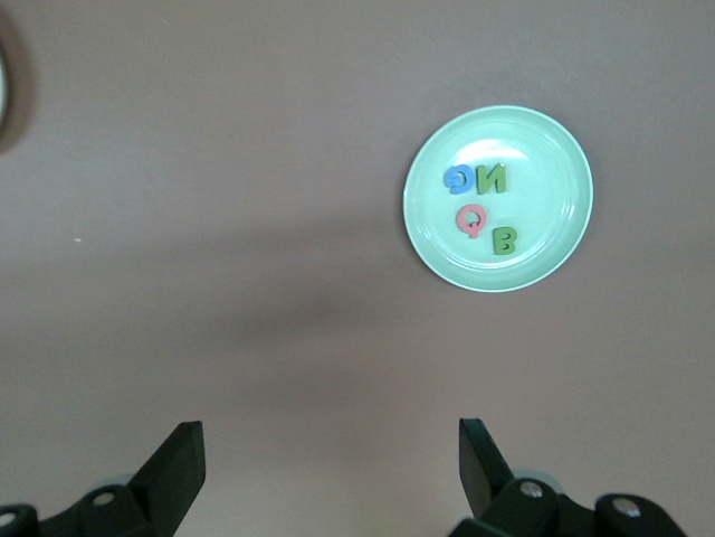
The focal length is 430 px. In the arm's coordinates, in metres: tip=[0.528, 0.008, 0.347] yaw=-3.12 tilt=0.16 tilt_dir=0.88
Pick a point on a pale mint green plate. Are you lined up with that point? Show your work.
Pale mint green plate: pixel (552, 185)
Where the gripper would land: (379, 250)
Error right in the picture ≈ 0.188 m
Error up in the picture ≈ 0.075 m
Picture right, in the arm's axes = (cos(yaw), sin(yaw)) = (cos(-3.12), sin(-3.12)) = (-1.000, -0.022)
Picture up, in the arm's axes = (-sin(yaw), cos(yaw)) = (0.022, -1.000)
Move = error right × picture right + error up × picture up = 0.188 × (-1.000, -0.022) + 0.075 × (0.022, -1.000) = (-0.186, -0.079) m
Target = tip + move = (0.528, 0.008) + (-0.186, -0.079) = (0.342, -0.071) m
Distance to move = √((-0.186)² + (-0.079)²) = 0.202 m
Lined up (within 0.02 m)? 0.202 ≥ 0.02, so no
